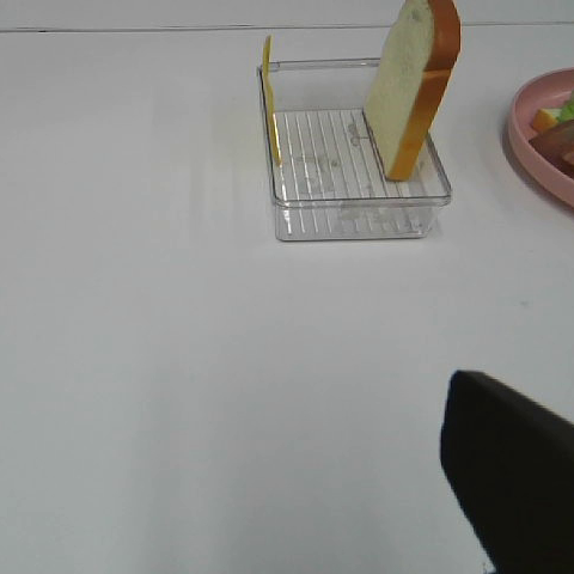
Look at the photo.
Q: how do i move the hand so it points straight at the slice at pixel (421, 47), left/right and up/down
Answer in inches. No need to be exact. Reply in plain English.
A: 7 in to the right and 3 in up in the tool frame.
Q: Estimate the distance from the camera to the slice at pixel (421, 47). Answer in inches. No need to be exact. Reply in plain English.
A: That's 18 in.
